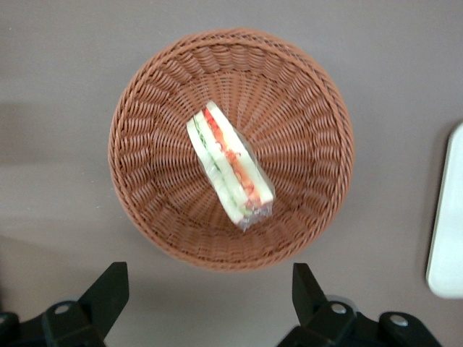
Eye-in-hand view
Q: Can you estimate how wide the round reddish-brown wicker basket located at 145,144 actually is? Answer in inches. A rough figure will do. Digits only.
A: 11
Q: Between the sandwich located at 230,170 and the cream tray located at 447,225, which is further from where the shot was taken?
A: cream tray
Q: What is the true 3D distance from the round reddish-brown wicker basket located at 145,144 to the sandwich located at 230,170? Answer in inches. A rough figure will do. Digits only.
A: 6
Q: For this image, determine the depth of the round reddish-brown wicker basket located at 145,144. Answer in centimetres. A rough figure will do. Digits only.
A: 37
